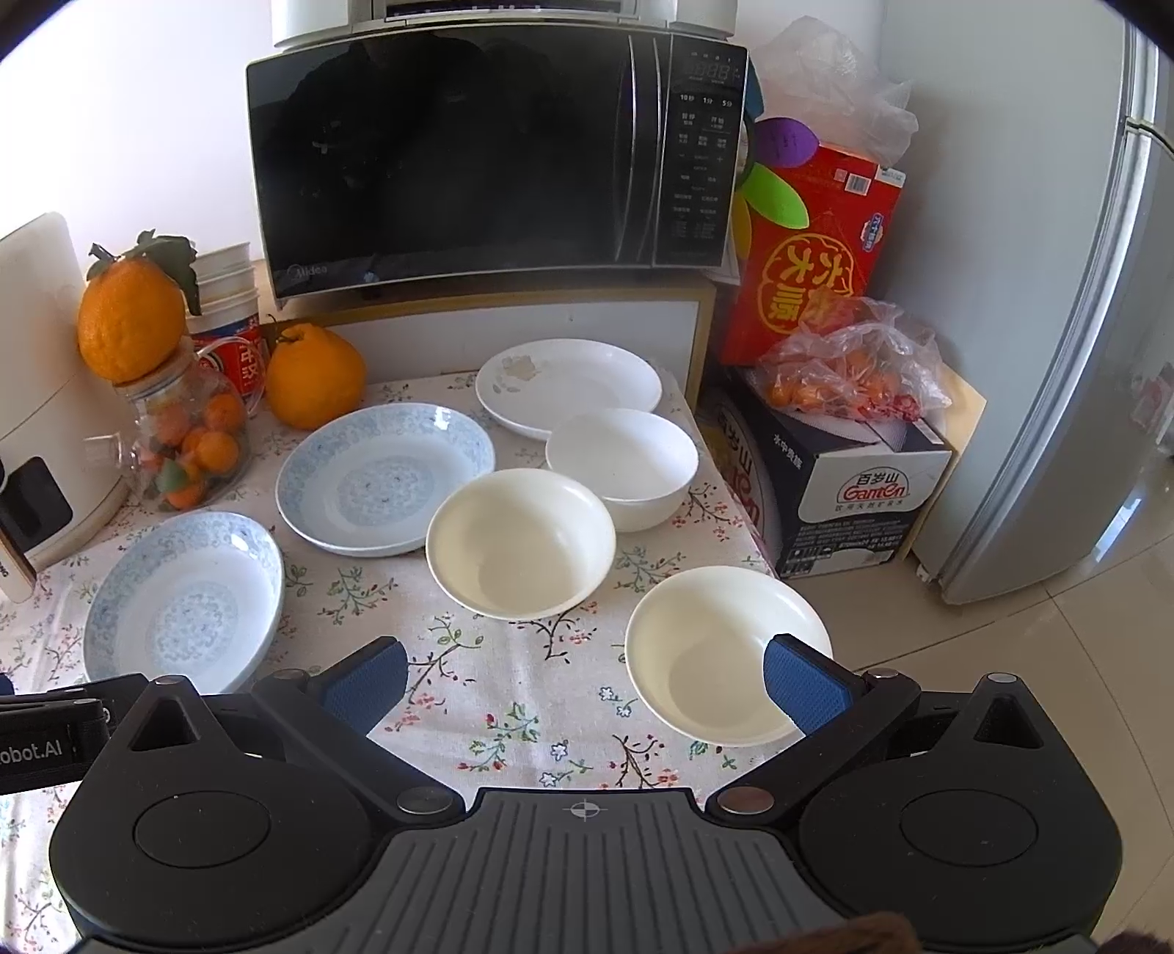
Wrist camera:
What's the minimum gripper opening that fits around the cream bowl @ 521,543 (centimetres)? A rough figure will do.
I'd estimate 12 centimeters.
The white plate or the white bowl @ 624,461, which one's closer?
That would be the white bowl.
